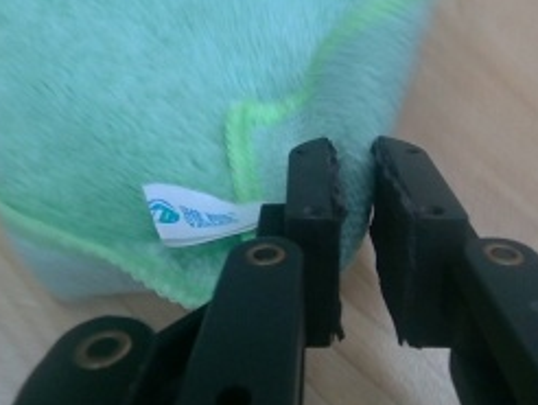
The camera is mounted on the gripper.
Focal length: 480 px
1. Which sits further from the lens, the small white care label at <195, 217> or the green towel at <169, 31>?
the green towel
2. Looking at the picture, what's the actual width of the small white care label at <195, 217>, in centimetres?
1.3 centimetres
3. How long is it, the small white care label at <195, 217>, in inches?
0.9 inches
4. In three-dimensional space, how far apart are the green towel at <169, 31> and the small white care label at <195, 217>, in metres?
0.069 metres
